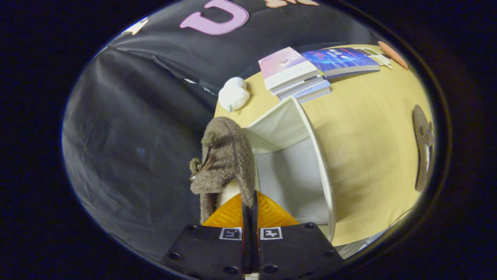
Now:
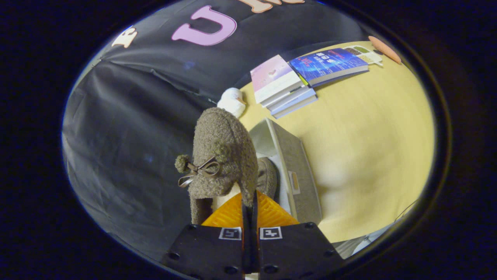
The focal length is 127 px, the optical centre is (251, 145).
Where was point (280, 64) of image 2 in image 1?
[292, 55]
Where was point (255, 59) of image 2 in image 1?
[262, 52]
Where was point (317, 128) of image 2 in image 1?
[332, 121]
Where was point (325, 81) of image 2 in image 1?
[340, 74]
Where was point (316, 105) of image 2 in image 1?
[329, 97]
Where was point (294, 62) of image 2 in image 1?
[306, 54]
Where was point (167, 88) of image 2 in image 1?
[167, 76]
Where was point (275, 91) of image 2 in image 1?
[289, 78]
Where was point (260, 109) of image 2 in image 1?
[269, 97]
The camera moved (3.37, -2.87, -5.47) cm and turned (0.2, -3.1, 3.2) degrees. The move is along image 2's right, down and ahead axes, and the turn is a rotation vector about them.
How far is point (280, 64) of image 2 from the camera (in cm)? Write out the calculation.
Same point in image 1: (292, 55)
Lens distortion: too large to triangulate
Depth ≈ 36.2 cm
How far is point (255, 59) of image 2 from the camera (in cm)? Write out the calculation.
Same point in image 1: (262, 52)
Lens distortion: too large to triangulate
Depth ≈ 57.3 cm
